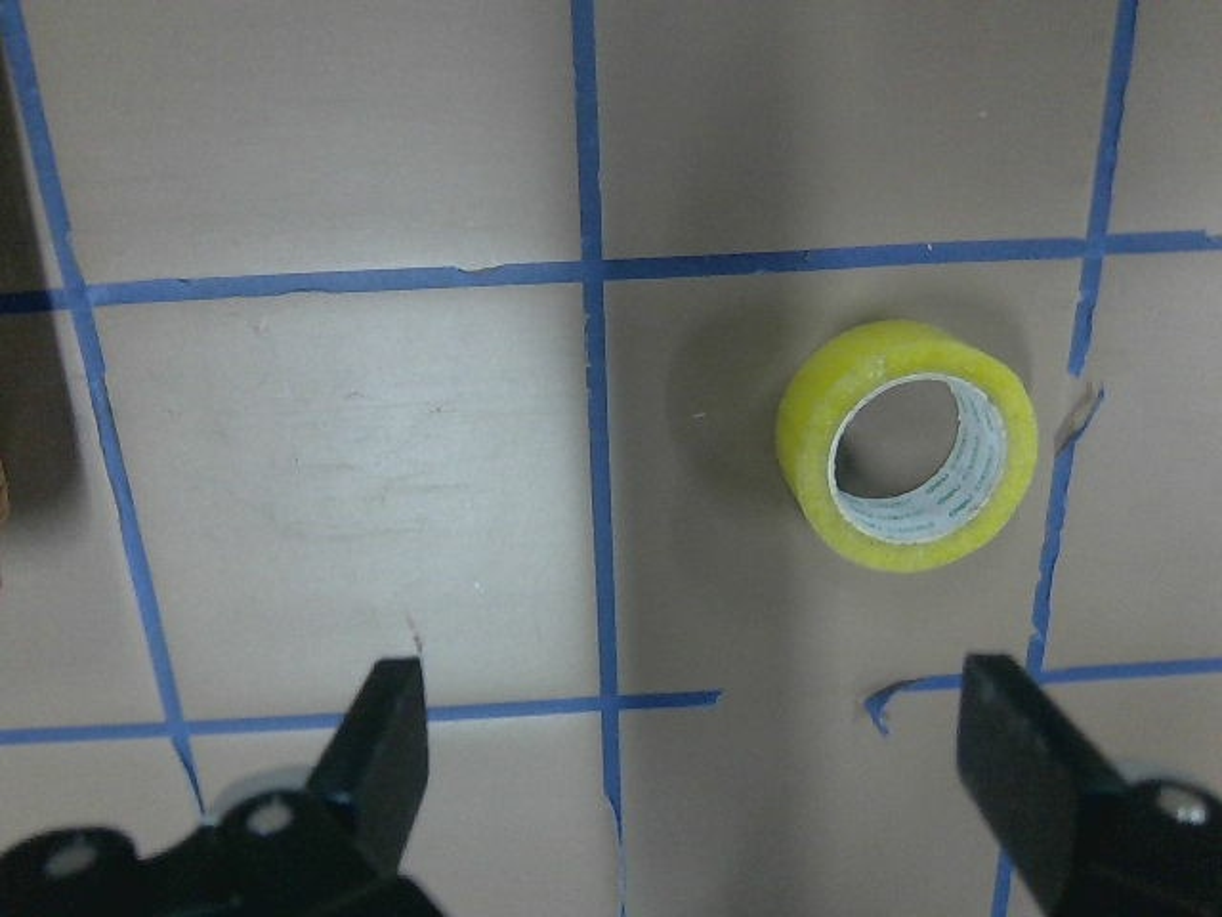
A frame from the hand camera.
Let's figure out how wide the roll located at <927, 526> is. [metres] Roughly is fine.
0.12 metres

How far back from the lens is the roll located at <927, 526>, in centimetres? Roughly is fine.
43 centimetres

